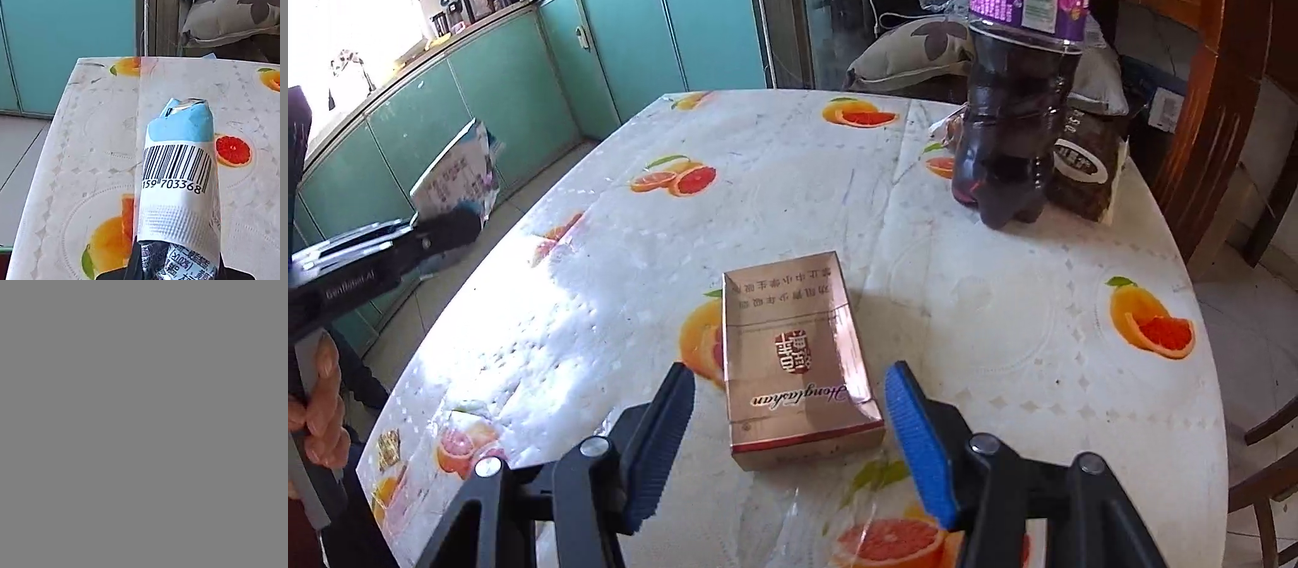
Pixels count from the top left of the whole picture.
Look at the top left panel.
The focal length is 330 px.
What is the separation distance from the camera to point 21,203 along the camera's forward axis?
80.9 cm

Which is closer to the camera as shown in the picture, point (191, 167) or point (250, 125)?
point (191, 167)

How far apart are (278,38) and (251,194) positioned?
570 mm

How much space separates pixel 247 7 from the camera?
63.4 cm

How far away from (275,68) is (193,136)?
1.120 ft

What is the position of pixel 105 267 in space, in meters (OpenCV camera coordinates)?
(-0.023, 0.078, 0.190)

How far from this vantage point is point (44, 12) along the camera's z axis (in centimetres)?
81.0

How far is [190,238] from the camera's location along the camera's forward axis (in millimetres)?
82

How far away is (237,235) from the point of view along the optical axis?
0.205 meters

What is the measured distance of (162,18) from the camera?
1.697 ft

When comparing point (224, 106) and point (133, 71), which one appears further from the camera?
point (133, 71)

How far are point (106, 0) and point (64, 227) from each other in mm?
674

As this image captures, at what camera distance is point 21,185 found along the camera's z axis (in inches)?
33.75

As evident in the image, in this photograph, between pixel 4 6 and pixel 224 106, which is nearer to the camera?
pixel 224 106

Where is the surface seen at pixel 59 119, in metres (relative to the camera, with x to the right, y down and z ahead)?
(-0.077, -0.020, 0.308)

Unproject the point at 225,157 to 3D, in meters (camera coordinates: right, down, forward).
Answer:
(0.070, 0.014, 0.263)

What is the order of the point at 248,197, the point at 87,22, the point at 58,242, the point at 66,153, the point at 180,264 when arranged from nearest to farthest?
the point at 180,264
the point at 58,242
the point at 248,197
the point at 66,153
the point at 87,22

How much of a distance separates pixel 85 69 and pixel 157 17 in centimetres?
20.4

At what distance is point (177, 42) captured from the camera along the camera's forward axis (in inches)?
21.96

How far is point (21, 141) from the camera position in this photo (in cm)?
99.7

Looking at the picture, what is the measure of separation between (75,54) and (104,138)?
649mm

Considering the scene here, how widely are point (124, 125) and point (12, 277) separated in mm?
166

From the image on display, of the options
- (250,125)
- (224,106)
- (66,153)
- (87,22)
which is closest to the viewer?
(66,153)
